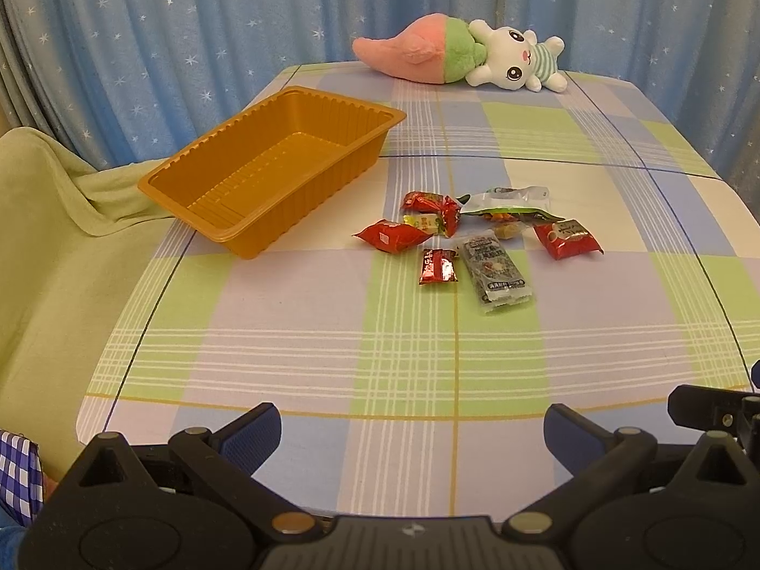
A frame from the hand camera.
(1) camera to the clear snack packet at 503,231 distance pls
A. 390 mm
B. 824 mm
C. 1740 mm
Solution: A. 390 mm
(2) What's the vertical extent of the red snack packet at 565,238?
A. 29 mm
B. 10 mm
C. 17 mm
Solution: A. 29 mm
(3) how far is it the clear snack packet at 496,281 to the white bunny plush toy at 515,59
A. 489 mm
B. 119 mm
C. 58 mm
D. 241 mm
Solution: A. 489 mm
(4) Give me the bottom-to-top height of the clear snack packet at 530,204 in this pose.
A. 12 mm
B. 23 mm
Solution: B. 23 mm
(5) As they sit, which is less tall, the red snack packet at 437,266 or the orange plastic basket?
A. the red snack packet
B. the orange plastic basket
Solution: A. the red snack packet
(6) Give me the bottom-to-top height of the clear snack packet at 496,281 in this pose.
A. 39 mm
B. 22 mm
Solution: B. 22 mm
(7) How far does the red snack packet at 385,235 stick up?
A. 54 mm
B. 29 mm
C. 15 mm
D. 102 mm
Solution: B. 29 mm
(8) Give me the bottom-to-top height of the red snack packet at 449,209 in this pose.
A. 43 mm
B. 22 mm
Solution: B. 22 mm
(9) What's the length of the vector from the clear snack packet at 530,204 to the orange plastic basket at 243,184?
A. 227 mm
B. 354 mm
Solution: B. 354 mm
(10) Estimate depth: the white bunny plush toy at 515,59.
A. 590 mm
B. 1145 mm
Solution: A. 590 mm
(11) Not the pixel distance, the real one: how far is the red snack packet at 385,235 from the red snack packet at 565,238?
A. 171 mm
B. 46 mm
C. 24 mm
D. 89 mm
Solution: A. 171 mm
